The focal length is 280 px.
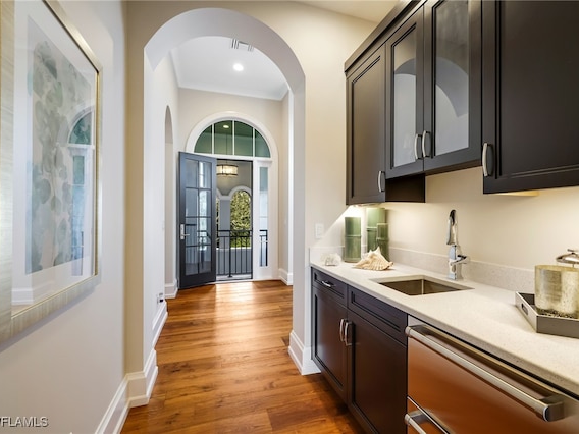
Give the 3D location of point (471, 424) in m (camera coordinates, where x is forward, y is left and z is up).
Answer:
(0.84, -0.56, -0.63)

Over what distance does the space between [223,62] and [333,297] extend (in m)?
3.80

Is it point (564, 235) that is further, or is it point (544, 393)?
point (564, 235)

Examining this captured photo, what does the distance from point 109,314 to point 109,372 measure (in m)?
0.32

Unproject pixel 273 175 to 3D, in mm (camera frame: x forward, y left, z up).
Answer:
(5354, 282, 777)

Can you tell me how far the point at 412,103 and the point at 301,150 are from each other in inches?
38.2

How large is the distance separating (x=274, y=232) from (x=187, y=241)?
1.54 metres

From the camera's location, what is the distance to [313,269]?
87.3 inches

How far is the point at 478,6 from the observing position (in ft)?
3.85

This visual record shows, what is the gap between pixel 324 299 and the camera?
2.01m

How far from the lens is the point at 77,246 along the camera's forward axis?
1.23 metres

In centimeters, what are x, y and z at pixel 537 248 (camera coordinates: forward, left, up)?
(125, -115, -14)

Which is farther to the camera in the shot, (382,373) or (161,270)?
(161,270)

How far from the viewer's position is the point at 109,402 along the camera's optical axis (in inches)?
64.1

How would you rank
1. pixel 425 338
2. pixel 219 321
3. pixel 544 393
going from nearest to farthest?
pixel 544 393 < pixel 425 338 < pixel 219 321

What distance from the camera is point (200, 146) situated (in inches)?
203

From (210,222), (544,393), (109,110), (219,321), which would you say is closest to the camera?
(544,393)

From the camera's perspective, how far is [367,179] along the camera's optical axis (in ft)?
6.73

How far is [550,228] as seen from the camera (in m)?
1.20

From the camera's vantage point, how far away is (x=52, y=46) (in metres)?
1.02

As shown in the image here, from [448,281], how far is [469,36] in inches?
47.8

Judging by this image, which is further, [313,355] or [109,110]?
[313,355]

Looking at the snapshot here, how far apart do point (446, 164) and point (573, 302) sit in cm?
75
